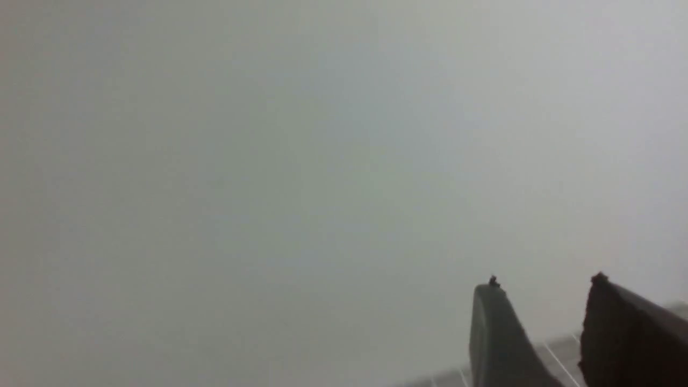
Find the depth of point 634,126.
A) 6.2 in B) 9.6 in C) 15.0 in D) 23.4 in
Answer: D)
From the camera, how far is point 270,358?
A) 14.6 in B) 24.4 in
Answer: B)
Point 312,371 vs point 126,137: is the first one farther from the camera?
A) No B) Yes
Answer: B)
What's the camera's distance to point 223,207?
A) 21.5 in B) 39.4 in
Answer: A)
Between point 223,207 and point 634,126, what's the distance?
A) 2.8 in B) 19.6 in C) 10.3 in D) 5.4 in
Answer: B)
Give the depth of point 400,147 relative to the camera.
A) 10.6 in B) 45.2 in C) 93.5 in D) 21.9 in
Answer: D)
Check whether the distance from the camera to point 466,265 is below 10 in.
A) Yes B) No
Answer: B)
